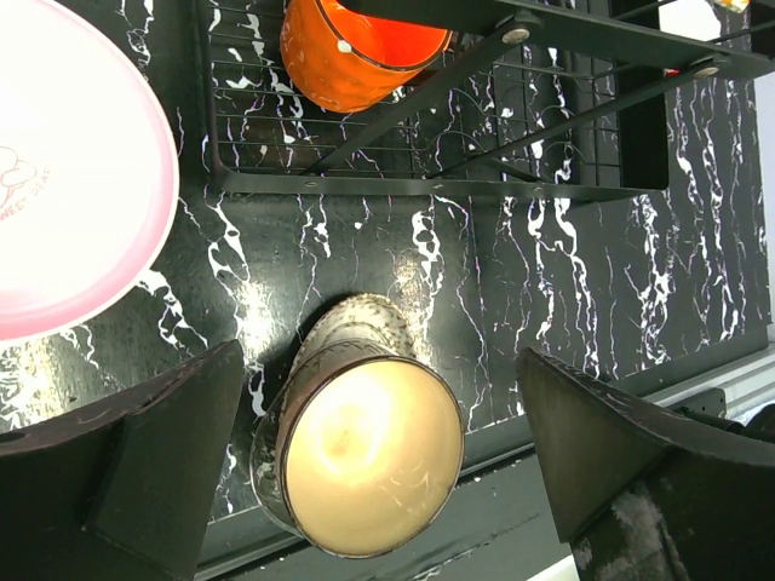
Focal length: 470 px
Does the extended centerline of the gripper come within 1.2 cm of the small orange cup? Write 1 for yes and 0 for no.
=> 0
What's the sideways correction so the jaws line up with the pink plate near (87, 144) in centimeters? Count right as positive.
=> -18.4
Forward gap along the tool axis between gripper tips and the pink plate in centimeters?
=> 17.3
Estimate how much forward motion is left before the fingertips draw level with the small orange cup. (Unit: centimeters)
=> 19.5
